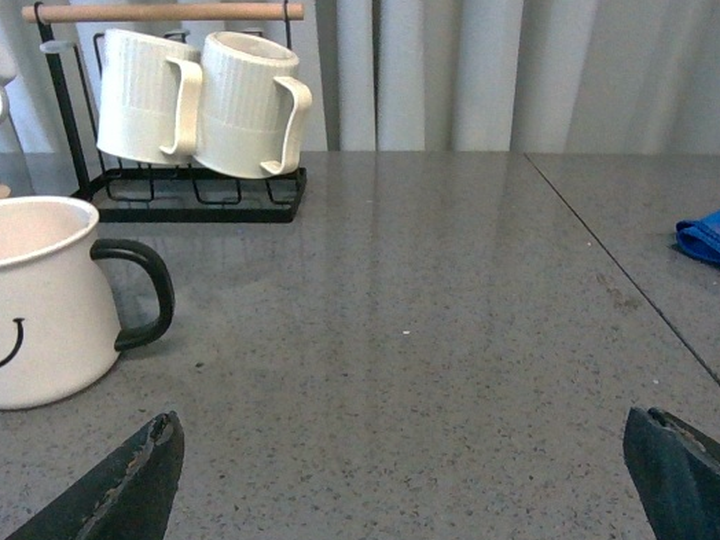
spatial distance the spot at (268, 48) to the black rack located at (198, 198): 17.0 cm
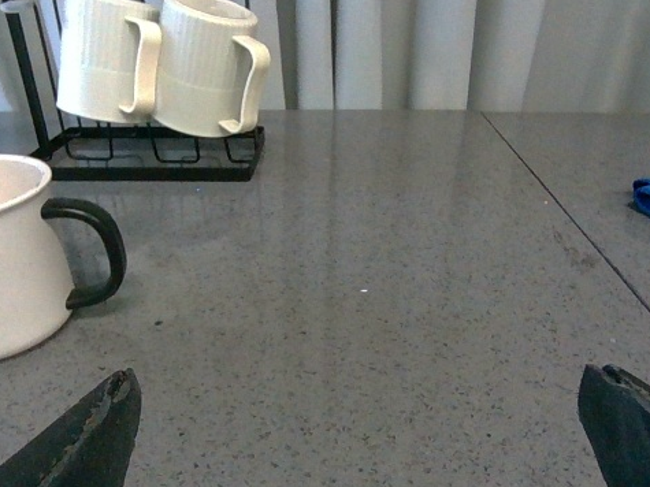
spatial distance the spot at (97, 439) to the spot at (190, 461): 16.1 cm
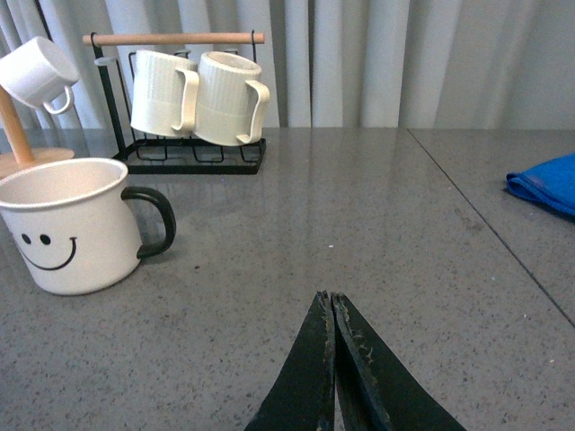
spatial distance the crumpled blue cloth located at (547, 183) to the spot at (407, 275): 24.0 cm
